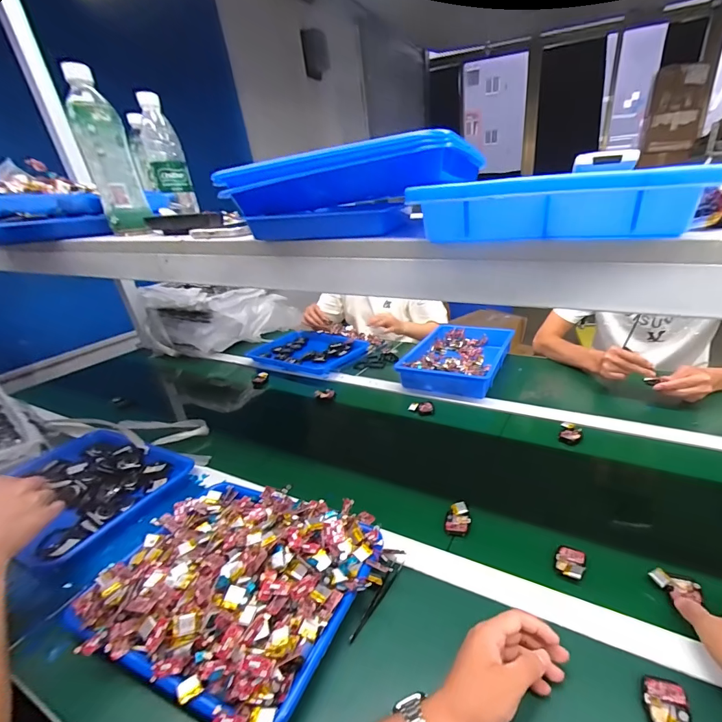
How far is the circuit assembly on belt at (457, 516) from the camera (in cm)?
57.6
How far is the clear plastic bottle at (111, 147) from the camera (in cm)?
56.9
